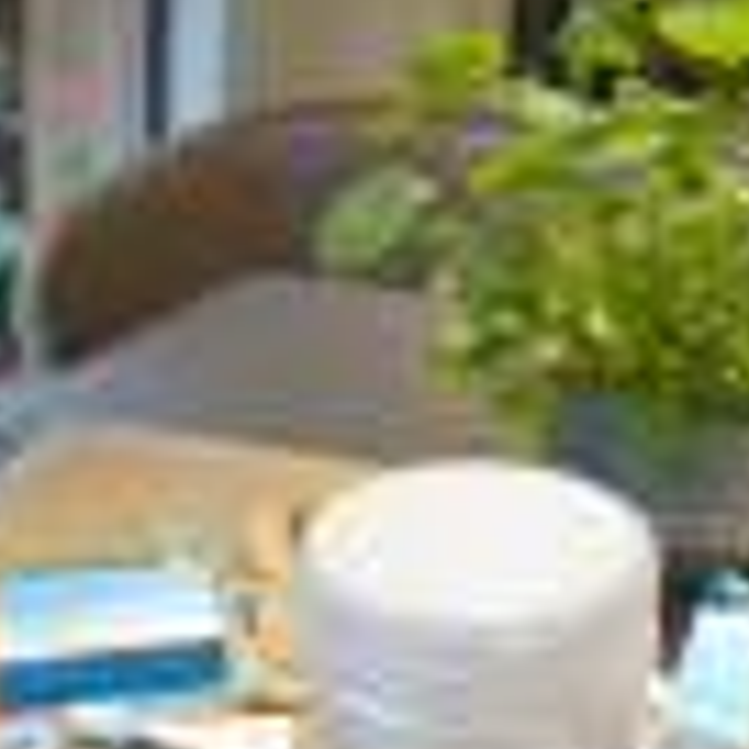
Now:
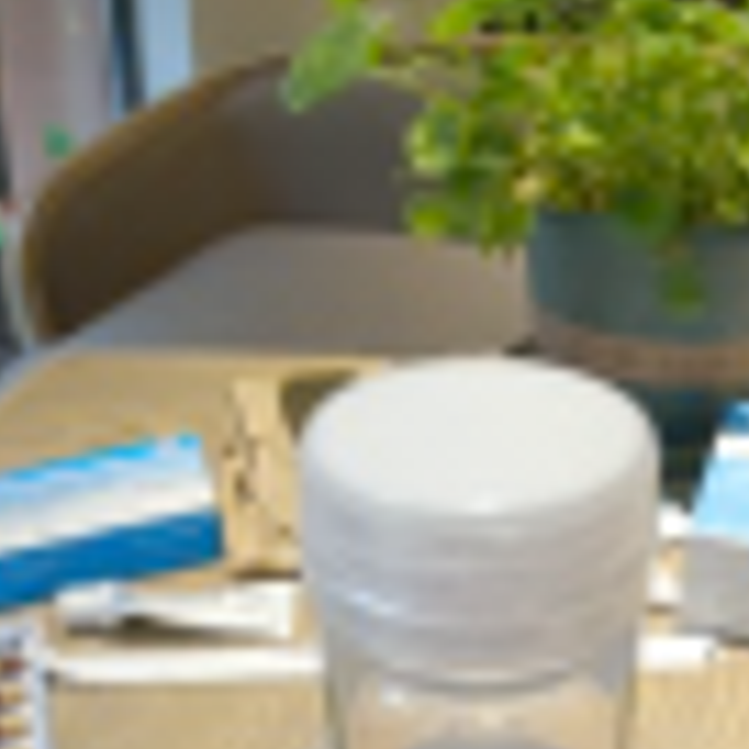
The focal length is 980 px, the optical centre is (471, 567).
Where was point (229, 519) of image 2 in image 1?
[232, 646]
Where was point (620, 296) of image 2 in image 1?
[623, 463]
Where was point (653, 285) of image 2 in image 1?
[654, 459]
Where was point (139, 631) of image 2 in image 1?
out of view
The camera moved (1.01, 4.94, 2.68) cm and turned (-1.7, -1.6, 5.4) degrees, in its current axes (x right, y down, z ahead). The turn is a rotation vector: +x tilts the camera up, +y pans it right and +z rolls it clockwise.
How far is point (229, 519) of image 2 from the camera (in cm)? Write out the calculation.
Same point in image 1: (232, 646)
Lens distortion: small
With the camera's turn undone = (232, 646) rotated by (1.7, 1.6, -5.4) degrees = (268, 637)
Parallax in y = 637 - 519 = 118 px
Pixels from centre = 637 - 567 = 70 px
Depth = (focal length * move down - pixels from centre * move ahead) / parallax = (980 * 4.94 - 70 * 2.68) / 118 = (4841.2 - 187.6) / 118 = 4653.6 / 118 = 39.4 cm
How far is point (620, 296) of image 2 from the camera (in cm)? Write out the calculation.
Same point in image 1: (623, 463)
Lens distortion: too large to triangulate
Estimated depth ~ 40.0 cm
